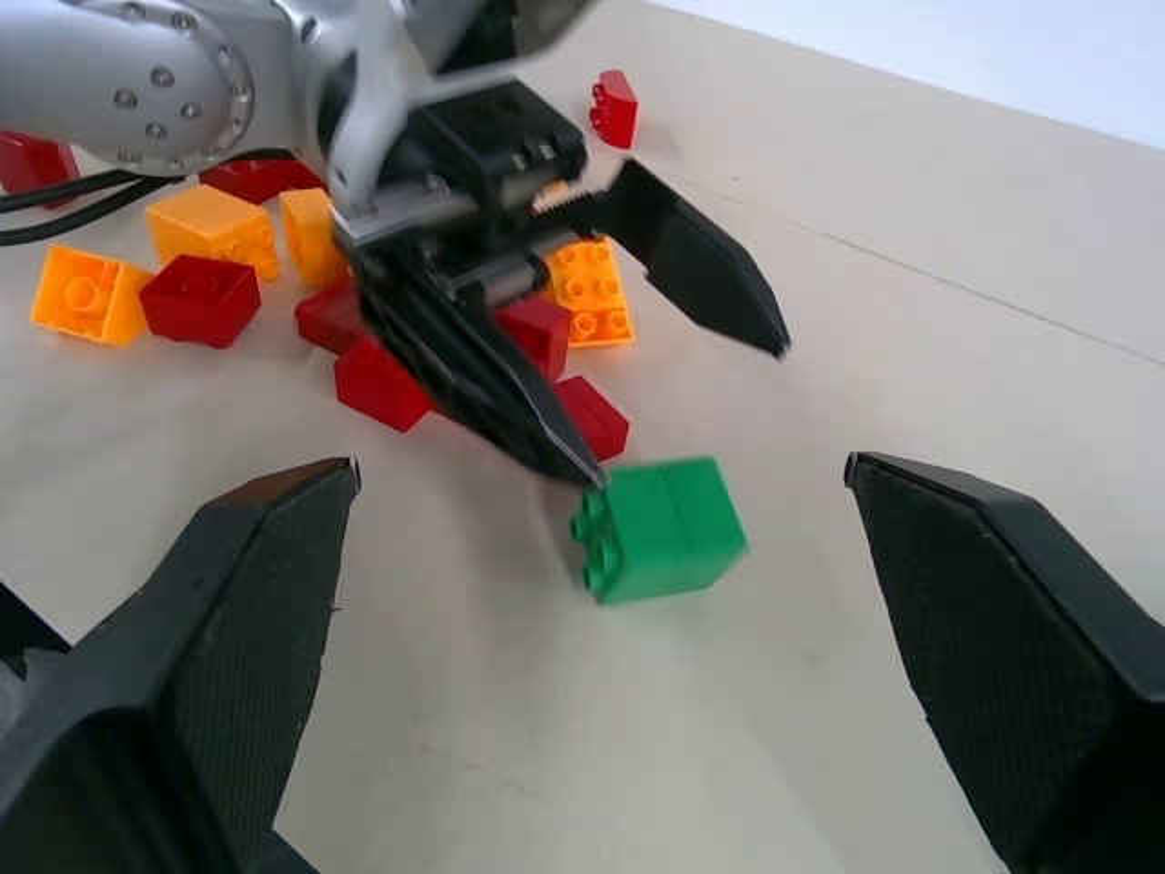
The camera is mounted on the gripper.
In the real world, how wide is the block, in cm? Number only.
4.8
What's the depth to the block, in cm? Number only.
20.1
